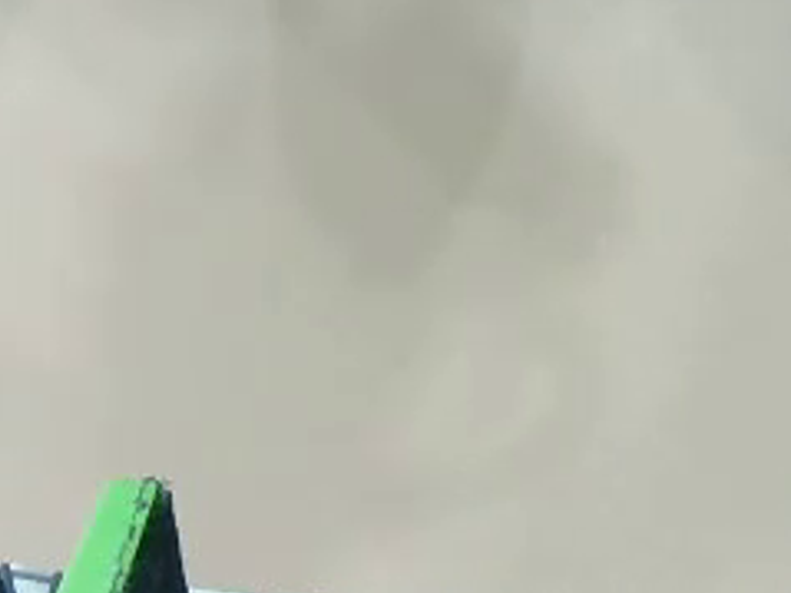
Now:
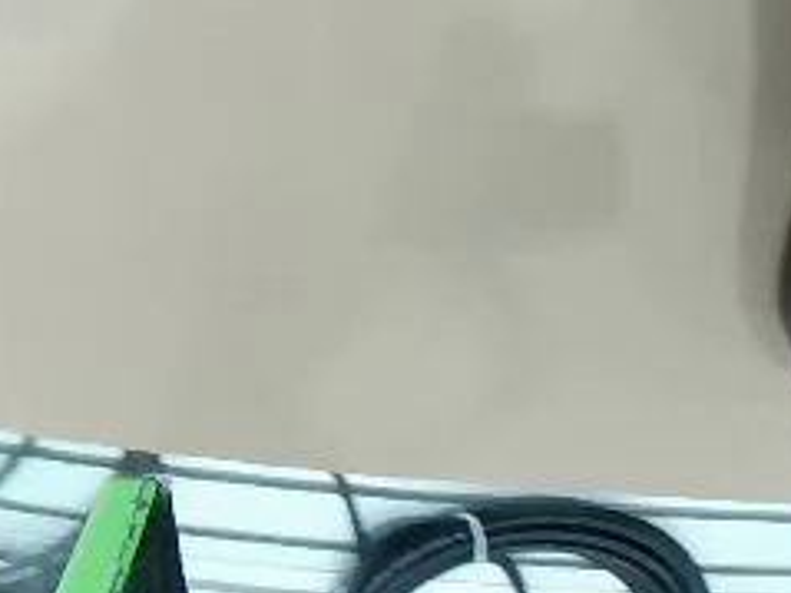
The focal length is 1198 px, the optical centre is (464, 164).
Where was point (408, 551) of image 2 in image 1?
out of view
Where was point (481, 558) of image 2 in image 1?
out of view
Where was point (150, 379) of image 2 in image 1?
[485, 561]
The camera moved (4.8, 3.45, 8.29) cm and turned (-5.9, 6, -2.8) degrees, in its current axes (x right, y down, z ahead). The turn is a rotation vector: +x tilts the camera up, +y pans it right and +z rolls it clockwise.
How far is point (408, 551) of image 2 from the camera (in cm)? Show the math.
In image 1: out of view, so can't triangulate
Estimated depth: about 49.2 cm
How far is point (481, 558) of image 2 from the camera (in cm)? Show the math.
In image 1: out of view, so can't triangulate
Estimated depth: about 49.6 cm
